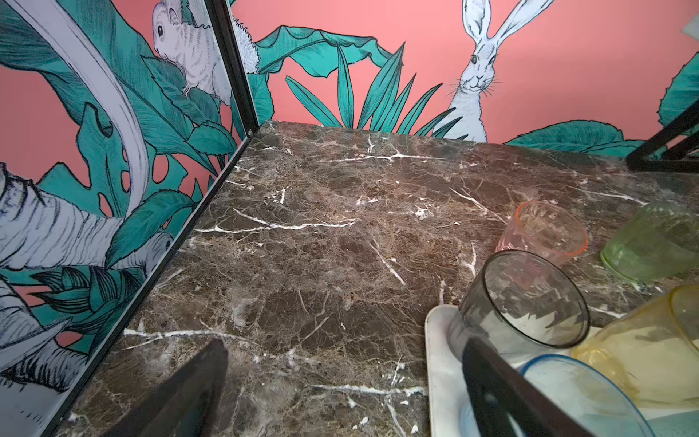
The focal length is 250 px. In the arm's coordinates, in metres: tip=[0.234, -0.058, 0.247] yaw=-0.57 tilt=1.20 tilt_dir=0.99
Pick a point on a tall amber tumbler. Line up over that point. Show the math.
Tall amber tumbler: pixel (634, 342)
Going straight down, the gripper lands at: (334, 415)
Offset right in the image ≈ 0.286 m
Offset up in the image ≈ 0.043 m
Image right, in the arm's axes = (cos(yaw), sin(yaw)) = (cos(-0.57), sin(-0.57)) = (0.842, -0.540)
Image up, in the arm's axes = (-sin(yaw), cos(yaw)) = (0.540, 0.842)
Move = offset right × image right + offset up × image up = 0.286 × (0.842, -0.540) + 0.043 × (0.540, 0.842) = (0.264, -0.118) m
Goal = tip + move = (0.234, -0.058) + (0.264, -0.118) = (0.498, -0.176) m
Length of the move = √(0.264² + (-0.118)²) = 0.289 m
Already lined up (within 0.02 m)? 0.289 ≥ 0.02, so no
